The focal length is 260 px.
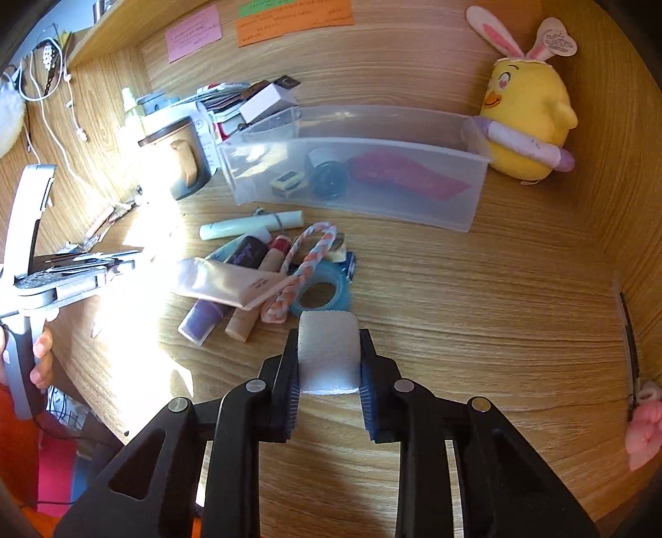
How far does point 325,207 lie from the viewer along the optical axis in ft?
0.811

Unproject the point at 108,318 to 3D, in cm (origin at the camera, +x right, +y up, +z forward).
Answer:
(-22.2, -4.5, 18.7)

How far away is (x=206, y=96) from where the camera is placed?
285 millimetres

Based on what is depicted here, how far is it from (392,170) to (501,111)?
0.185 metres

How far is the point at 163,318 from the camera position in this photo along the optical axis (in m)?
0.179

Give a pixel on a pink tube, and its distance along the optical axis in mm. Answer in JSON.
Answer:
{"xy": [236, 285], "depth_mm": 128}

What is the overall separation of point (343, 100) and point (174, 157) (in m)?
0.285

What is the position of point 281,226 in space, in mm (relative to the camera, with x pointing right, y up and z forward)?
(-40, 44, 225)

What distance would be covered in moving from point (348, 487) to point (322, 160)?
0.230 metres

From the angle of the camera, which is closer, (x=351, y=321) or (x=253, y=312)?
(x=351, y=321)

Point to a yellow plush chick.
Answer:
(530, 111)

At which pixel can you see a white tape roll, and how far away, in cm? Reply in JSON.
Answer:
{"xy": [328, 351], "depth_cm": 9.4}

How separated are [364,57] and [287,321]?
0.406m

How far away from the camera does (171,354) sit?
6.09 inches

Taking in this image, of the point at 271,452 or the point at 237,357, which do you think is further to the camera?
the point at 237,357

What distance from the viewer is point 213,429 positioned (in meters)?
0.061

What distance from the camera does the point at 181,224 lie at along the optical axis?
11.12 inches

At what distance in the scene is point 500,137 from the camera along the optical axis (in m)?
0.197

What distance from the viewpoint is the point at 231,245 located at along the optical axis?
0.682 ft

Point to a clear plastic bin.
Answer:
(414, 202)

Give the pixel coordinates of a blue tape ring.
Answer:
(327, 289)

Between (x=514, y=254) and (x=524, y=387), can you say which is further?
(x=514, y=254)

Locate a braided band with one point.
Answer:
[306,265]
